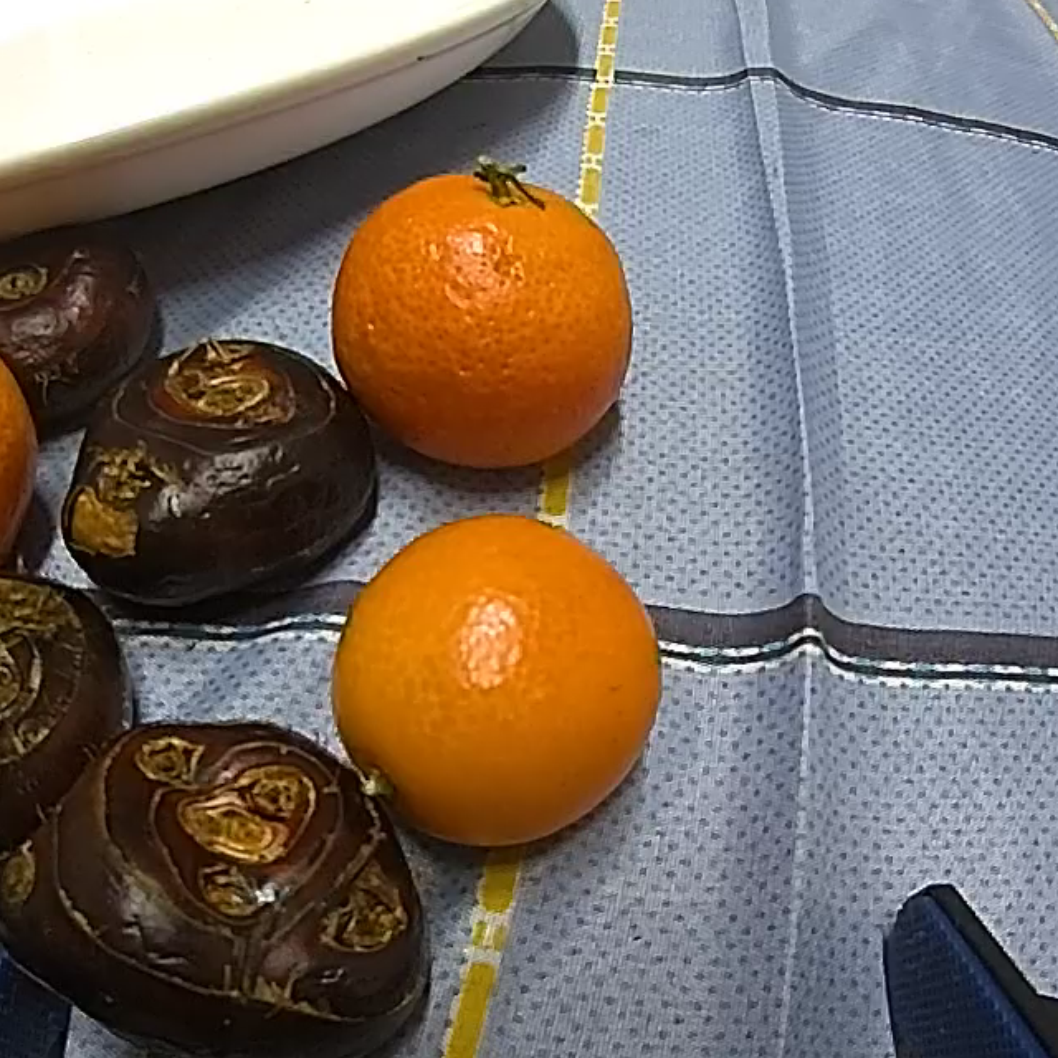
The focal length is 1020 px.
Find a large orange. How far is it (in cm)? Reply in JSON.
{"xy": [476, 296], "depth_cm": 13.0}
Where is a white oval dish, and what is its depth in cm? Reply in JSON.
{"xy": [128, 35], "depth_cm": 24.0}
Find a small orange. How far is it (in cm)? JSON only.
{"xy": [495, 662], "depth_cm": 10.1}
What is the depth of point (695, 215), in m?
0.193
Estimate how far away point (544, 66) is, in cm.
23.2
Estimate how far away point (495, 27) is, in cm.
17.4
